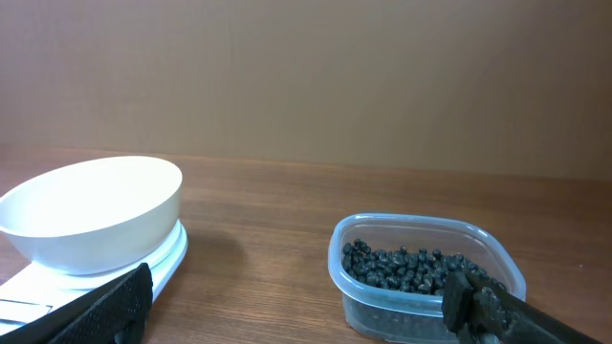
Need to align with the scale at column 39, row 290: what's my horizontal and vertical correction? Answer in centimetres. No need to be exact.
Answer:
26 centimetres left and 16 centimetres down, roughly.
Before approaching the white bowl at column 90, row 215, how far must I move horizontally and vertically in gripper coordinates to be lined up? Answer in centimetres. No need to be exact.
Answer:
Shift 26 centimetres left and 13 centimetres down.
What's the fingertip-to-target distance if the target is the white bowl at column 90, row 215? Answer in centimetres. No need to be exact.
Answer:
I estimate 38 centimetres.
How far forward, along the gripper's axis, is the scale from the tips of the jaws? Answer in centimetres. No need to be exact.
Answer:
Close to 15 centimetres.
